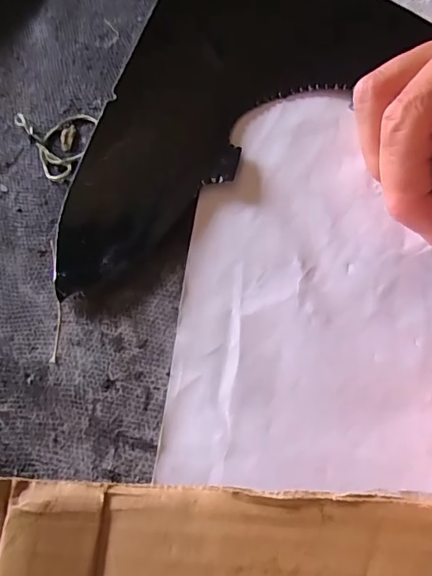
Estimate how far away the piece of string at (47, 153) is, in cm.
20.3
